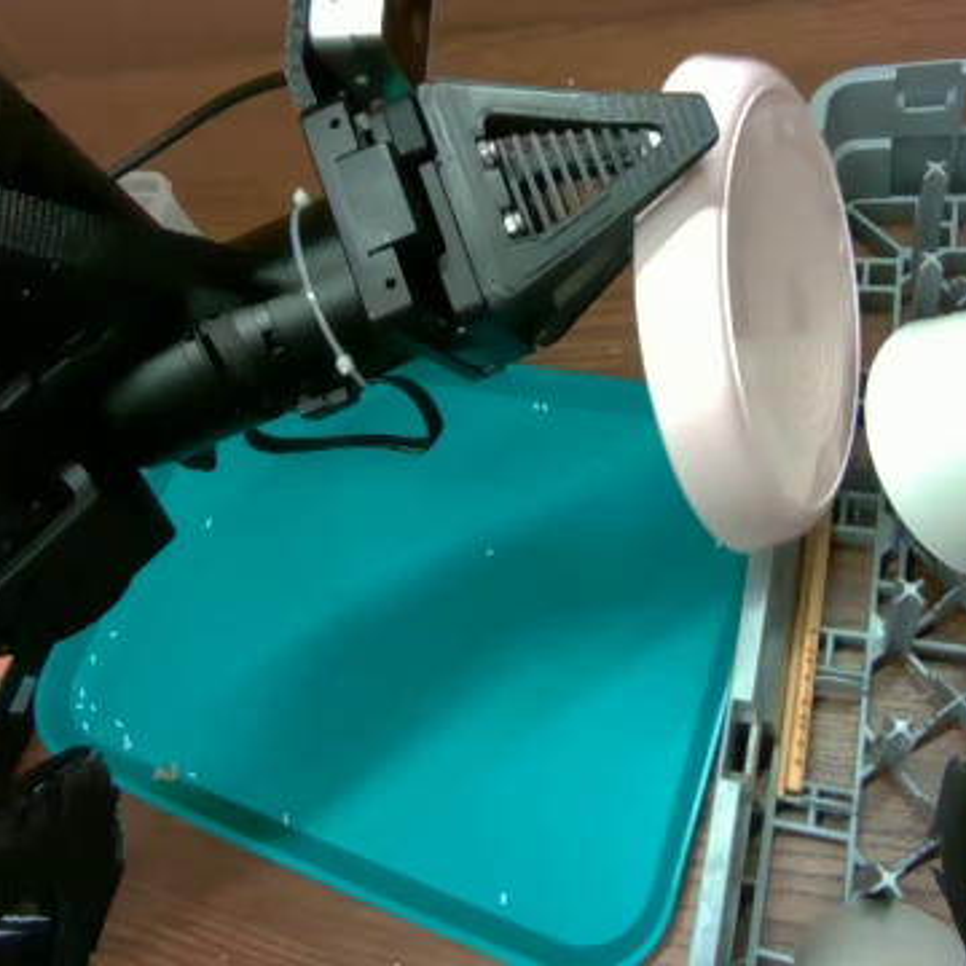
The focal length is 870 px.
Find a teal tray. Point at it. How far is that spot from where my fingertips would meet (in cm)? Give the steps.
Where the fingertips would meet: pixel (527, 798), depth ~ 9.5 cm
Teal tray: pixel (414, 648), depth ~ 48.7 cm
Forward = object depth - fingertip depth = 48.7 - 9.5 = 39.2 cm
Right of the fingertips ~ -6.4 cm
Down from the fingertips ~ 6.0 cm
Distance = sqrt(forward**2 + right**2 + down**2) = sqrt(39.2**2 + (-6.4)**2 + 6.0**2) = 40.2 cm
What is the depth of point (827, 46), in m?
0.585
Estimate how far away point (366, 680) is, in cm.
48.9
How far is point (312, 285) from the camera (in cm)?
24.1
